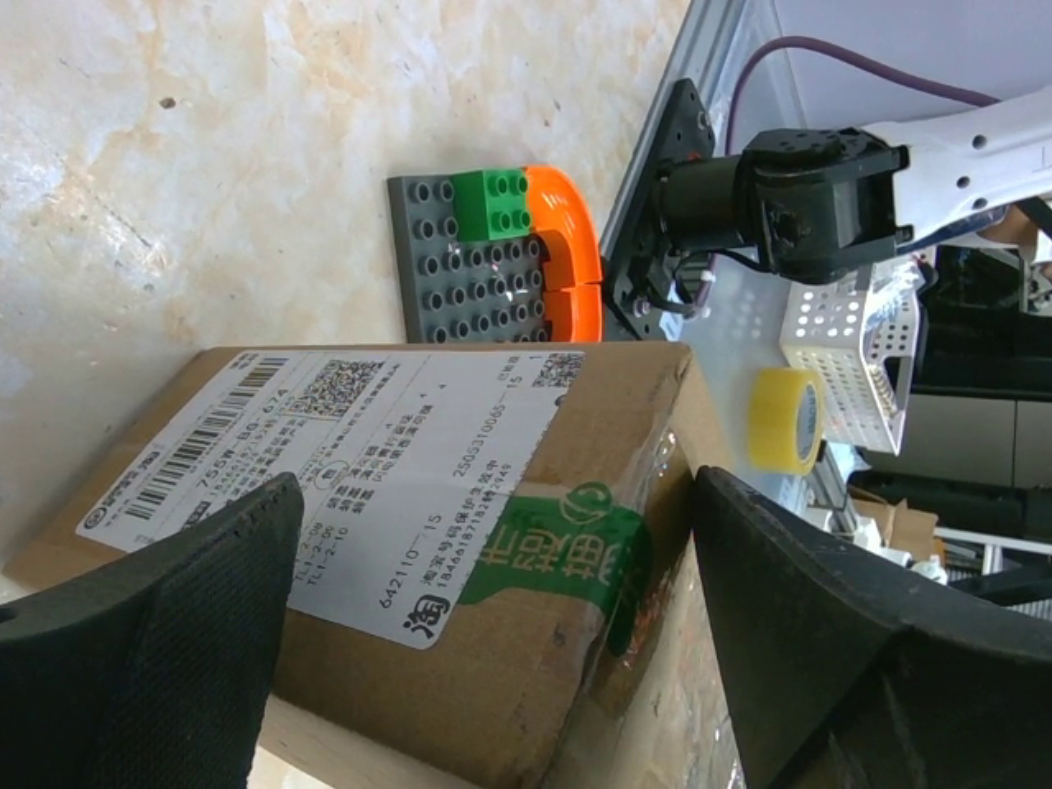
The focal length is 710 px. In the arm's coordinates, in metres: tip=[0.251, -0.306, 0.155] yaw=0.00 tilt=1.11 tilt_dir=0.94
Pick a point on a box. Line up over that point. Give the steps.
Box: at (493, 461)
Where the gripper would land: (498, 486)
Error right in the picture ≈ 0.001 m
Error up in the picture ≈ 0.005 m
Picture right, in the arm's axes = (cos(yaw), sin(yaw)) = (cos(0.00), sin(0.00)) = (1.000, 0.000)
Picture up, in the arm's axes = (-sin(yaw), cos(yaw)) = (0.000, 1.000)
Move = error right × picture right + error up × picture up = 0.001 × (1.000, 0.000) + 0.005 × (0.000, 1.000) = (0.001, 0.005) m
New position = tip + move = (0.251, -0.306) + (0.001, 0.005) = (0.252, -0.301) m
Length of the move = √(0.001² + 0.005²) = 0.005 m
Lined up before moving (within 0.02 m)? 0.005 < 0.02, so yes
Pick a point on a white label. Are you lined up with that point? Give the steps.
White label: at (401, 428)
Where the gripper would land: (498, 486)
Error right in the picture ≈ 0.003 m
Error up in the picture ≈ 0.009 m
Picture right, in the arm's axes = (cos(yaw), sin(yaw)) = (cos(0.00), sin(0.00)) = (1.000, 0.000)
Picture up, in the arm's axes = (-sin(yaw), cos(yaw)) = (0.000, 1.000)
Move = error right × picture right + error up × picture up = 0.003 × (1.000, 0.000) + 0.009 × (0.000, 1.000) = (0.003, 0.009) m
New position = tip + move = (0.251, -0.306) + (0.003, 0.009) = (0.254, -0.297) m
Length of the move = √(0.003² + 0.009²) = 0.009 m
Lined up (within 0.02 m)? 0.009 < 0.02, so yes
